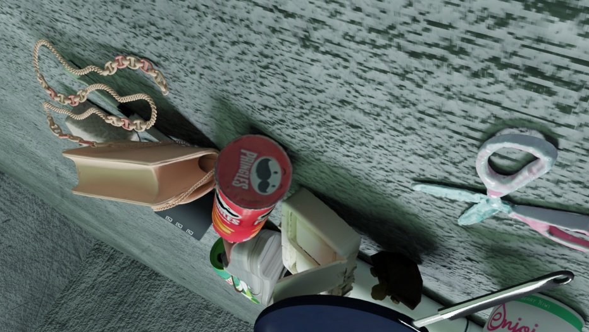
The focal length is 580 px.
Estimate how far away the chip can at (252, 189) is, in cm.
65.0
